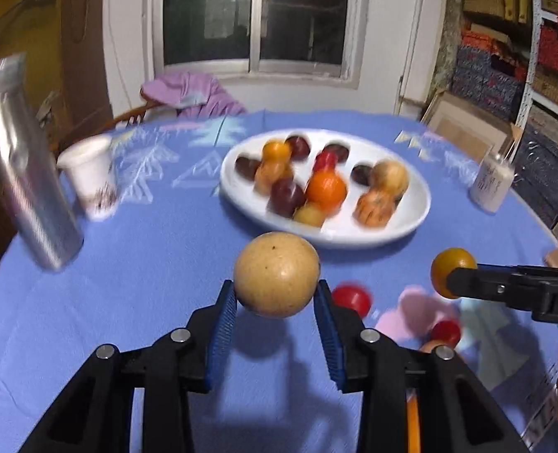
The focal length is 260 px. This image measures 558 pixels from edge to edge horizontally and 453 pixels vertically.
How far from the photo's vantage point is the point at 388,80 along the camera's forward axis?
1.250 m

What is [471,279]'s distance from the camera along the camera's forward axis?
12.5cm

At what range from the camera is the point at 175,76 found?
90.1 centimetres

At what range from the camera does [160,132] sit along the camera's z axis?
0.449 meters

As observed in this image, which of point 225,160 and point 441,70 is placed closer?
point 225,160

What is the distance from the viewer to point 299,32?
113.0 centimetres

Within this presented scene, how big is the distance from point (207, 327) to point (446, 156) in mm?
590

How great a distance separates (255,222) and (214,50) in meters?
1.353

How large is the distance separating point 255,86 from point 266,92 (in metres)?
0.066

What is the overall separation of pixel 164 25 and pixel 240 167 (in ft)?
4.486

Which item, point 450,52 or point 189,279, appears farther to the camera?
point 450,52

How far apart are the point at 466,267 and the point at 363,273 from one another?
4.01 inches

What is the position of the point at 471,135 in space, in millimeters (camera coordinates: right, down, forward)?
(1020, -481, 1008)

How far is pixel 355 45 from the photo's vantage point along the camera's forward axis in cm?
116.7

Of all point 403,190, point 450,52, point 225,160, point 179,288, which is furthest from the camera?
point 450,52

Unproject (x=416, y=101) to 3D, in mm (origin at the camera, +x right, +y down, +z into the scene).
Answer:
(875, -788, 1314)

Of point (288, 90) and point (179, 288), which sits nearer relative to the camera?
point (179, 288)

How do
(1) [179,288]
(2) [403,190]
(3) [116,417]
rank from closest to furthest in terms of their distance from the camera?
(3) [116,417], (1) [179,288], (2) [403,190]

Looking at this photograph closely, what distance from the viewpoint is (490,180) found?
29.9 centimetres

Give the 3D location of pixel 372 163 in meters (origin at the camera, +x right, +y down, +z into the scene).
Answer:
(0.143, -0.096, 0.364)

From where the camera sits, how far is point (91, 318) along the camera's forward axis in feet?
0.539

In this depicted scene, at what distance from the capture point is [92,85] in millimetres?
826

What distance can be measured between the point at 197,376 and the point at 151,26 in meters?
1.548
